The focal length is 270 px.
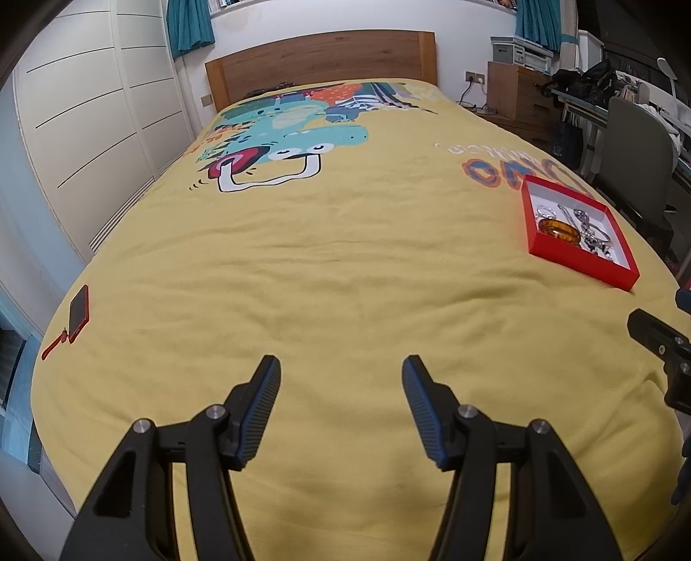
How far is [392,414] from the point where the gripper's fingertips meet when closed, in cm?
9.8

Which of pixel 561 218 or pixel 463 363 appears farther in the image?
pixel 561 218

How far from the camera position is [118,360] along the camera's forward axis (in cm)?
25.4

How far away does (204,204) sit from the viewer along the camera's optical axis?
482 mm

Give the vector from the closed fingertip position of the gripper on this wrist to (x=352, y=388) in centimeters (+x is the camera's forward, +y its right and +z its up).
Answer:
(8.4, 0.9, -4.8)

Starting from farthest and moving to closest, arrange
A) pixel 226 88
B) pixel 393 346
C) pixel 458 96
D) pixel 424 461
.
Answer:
1. pixel 458 96
2. pixel 226 88
3. pixel 393 346
4. pixel 424 461

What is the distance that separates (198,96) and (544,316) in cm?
224.5

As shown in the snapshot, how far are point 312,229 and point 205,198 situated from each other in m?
0.31

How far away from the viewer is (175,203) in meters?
0.53

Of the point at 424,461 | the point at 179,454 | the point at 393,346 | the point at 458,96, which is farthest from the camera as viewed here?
the point at 458,96

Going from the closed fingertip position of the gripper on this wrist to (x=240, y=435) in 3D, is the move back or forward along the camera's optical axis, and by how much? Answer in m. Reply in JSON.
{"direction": "back", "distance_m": 0.063}

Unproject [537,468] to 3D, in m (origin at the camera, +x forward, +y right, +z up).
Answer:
(0.046, 0.054, -0.049)

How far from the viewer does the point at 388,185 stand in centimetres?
41.4

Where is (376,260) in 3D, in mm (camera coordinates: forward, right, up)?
(306, 40, 35)

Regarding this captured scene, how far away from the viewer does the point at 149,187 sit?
1081 mm

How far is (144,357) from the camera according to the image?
0.840ft

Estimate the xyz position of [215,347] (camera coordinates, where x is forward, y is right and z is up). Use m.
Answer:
(0.259, -0.136, -0.061)

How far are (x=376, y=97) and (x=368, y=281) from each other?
1.24 metres

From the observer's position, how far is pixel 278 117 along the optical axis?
3.224 ft

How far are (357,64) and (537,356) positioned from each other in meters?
1.88

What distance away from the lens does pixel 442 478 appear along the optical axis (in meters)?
0.15

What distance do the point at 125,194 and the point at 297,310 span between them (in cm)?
129.2

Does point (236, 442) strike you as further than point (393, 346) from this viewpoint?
No

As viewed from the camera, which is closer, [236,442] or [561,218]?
[236,442]

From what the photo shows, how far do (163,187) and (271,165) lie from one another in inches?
16.86

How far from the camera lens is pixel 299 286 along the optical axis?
29.6 centimetres

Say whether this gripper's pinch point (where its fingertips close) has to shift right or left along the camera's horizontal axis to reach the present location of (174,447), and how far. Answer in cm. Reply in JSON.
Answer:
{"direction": "left", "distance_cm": 5.3}
